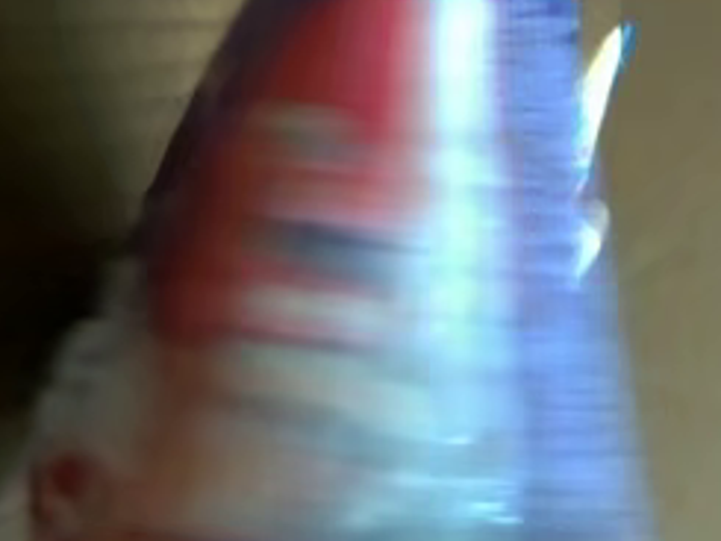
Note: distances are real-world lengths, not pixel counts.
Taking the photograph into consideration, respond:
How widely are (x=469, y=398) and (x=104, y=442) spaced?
2.02 inches

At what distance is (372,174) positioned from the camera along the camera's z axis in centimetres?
12.8

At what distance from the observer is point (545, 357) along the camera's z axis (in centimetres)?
13.4

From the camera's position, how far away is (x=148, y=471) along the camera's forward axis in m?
0.13

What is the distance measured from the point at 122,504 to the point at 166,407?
0.59 inches

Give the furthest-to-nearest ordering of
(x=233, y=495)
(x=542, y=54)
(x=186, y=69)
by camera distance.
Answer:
(x=186, y=69)
(x=542, y=54)
(x=233, y=495)

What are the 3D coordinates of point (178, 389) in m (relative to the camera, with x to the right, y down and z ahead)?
(-0.025, 0.016, 0.127)

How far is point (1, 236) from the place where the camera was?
0.18 meters

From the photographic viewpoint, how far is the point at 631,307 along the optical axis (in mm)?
880

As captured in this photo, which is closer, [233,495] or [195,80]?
[233,495]

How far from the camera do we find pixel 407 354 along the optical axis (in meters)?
0.13

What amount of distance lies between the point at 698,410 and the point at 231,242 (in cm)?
81.5

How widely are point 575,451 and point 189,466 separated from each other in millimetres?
52

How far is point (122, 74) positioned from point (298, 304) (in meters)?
0.10

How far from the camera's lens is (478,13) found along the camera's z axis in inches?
5.42

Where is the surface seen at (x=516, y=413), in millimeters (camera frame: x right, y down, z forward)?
(20, 19, 130)

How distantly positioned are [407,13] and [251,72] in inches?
0.89

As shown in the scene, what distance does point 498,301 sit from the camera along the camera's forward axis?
0.433ft

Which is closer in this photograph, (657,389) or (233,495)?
(233,495)

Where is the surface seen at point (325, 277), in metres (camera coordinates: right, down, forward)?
(-0.005, 0.001, 0.126)

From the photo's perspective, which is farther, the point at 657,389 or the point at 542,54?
the point at 657,389

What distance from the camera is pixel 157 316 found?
0.13m

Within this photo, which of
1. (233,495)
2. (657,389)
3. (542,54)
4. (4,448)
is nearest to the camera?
(233,495)
